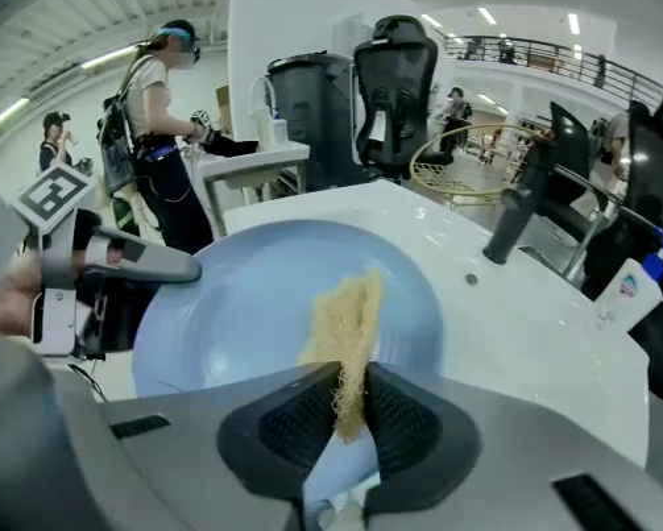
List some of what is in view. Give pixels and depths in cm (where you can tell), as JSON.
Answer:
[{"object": "bottle", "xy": [625, 293]}, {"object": "plate", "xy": [241, 306]}, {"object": "dark faucet", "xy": [513, 224], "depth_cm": 21.4}, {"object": "sponge", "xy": [343, 327]}]

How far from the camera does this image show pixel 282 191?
1.599m

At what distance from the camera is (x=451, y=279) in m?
0.251

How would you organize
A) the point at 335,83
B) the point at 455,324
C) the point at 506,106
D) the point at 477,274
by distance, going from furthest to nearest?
the point at 506,106
the point at 335,83
the point at 477,274
the point at 455,324

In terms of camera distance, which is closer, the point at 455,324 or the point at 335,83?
the point at 455,324

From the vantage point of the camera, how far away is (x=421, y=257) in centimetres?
28.9

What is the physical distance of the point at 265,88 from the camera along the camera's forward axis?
1255 mm

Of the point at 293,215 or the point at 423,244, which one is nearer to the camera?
the point at 423,244

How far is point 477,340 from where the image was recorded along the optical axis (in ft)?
0.602

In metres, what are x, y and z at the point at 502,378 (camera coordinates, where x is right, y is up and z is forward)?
(0.176, -0.121, 0.146)

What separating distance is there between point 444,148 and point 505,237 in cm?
101.9

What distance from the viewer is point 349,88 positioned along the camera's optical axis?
3.696 ft

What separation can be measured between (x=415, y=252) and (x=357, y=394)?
0.253 metres

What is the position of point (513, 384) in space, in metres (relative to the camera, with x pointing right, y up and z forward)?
(0.186, -0.127, 0.138)

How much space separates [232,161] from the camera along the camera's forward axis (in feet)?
2.358

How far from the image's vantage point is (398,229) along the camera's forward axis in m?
0.339

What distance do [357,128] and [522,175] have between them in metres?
1.505

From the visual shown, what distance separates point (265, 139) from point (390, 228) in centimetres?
112.9
